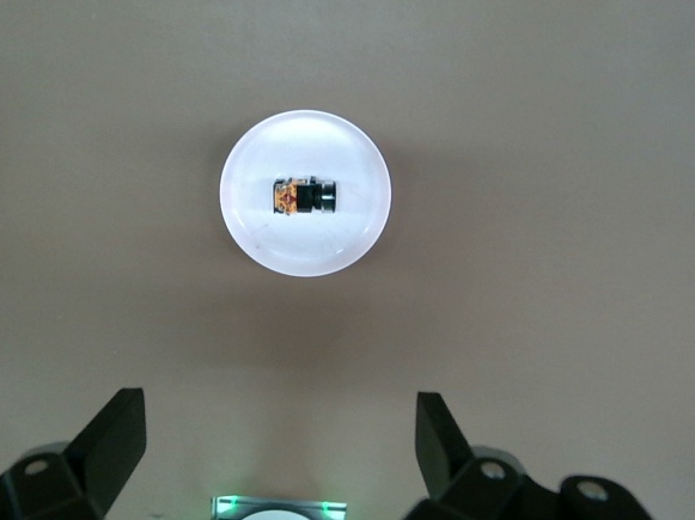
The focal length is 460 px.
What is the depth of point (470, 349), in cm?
57.6
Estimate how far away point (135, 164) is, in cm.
50.4
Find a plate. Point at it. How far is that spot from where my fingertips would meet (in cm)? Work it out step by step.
Where the fingertips would meet: pixel (284, 403), depth ≈ 16.4 cm
Plate: pixel (300, 144), depth ≈ 48.9 cm
Forward = object depth - fingertip depth = 48.9 - 16.4 = 32.5 cm
Right of the fingertips ≈ -0.4 cm
Down from the fingertips ≈ -15.6 cm
Distance = sqrt(forward^2 + right^2 + down^2) = sqrt(32.5^2 + (-0.4)^2 + (-15.6)^2) = 36.1 cm
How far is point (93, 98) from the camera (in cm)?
48.2
